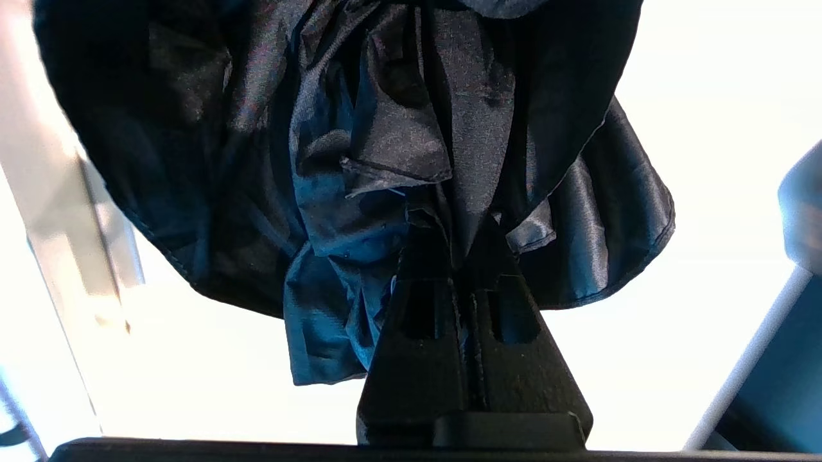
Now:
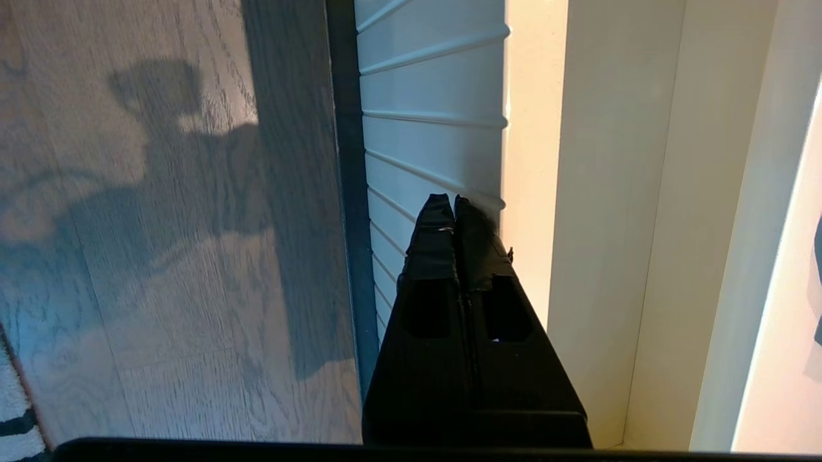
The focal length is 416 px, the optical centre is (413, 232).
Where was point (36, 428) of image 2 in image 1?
out of view
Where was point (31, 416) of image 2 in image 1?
out of view
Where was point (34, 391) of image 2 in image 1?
out of view
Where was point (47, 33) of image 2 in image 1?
out of view
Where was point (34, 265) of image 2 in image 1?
out of view
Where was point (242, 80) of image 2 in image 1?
out of view
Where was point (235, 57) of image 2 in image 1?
out of view
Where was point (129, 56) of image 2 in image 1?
out of view
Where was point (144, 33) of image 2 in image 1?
out of view
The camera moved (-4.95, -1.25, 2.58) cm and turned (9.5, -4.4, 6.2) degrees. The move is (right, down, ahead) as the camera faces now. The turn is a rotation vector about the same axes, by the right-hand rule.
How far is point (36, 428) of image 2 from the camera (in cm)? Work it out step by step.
Same point in image 1: out of view, so can't triangulate
Estimated depth ≈ 46.4 cm
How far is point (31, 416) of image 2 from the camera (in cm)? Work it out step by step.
Same point in image 1: out of view, so can't triangulate
Estimated depth ≈ 45.8 cm
